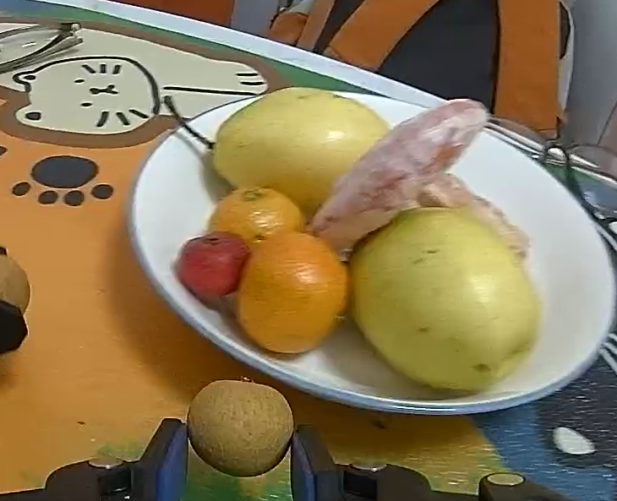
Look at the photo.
### Where along the depth axis is the spot at (200, 488), counting from the camera (centimetres)? Return JSON.
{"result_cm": 19.3}

### Say whether the spot at (245, 256) is located less than 40 cm from the camera that shot this. Return JSON.
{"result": true}

### Which lies at the greater depth: the spot at (3, 410) or the spot at (520, 23)? Return JSON.
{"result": "spot at (520, 23)"}

